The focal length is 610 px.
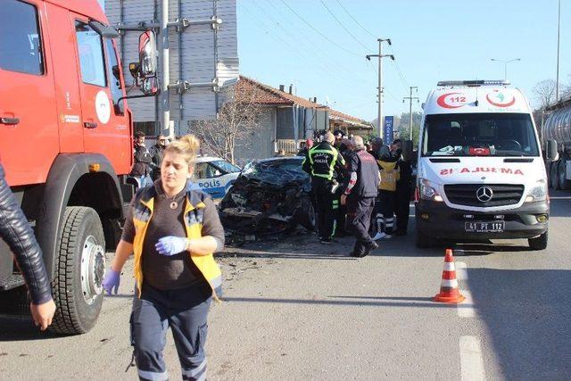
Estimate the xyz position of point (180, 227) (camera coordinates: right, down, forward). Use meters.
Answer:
(-0.60, 0.21, 3.44)

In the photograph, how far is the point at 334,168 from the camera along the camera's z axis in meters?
10.4

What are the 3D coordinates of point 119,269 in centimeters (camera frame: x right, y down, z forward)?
(-99, 47, 362)

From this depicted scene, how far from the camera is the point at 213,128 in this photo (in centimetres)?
3183

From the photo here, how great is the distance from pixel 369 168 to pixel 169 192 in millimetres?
6110

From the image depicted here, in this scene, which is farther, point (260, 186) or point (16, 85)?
point (260, 186)

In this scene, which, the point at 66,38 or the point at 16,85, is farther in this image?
the point at 66,38

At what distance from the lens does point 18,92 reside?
14.6ft

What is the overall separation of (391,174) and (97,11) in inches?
260

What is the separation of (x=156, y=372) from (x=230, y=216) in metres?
7.93

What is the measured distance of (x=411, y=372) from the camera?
4539mm

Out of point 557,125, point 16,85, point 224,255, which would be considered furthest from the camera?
point 557,125

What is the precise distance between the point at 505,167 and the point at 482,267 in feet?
5.79

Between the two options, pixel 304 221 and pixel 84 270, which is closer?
pixel 84 270

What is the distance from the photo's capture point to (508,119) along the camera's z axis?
10.2 m

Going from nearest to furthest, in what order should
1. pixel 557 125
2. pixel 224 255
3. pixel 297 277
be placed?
pixel 297 277 < pixel 224 255 < pixel 557 125

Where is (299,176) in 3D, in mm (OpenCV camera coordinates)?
(268, -277, 11742)

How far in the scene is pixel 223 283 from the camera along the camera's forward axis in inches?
305

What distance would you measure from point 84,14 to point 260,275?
4.05 meters

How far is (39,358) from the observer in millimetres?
4902

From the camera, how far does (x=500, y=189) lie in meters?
9.05

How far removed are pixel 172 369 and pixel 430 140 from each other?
22.9 ft

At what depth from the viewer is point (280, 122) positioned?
126 feet
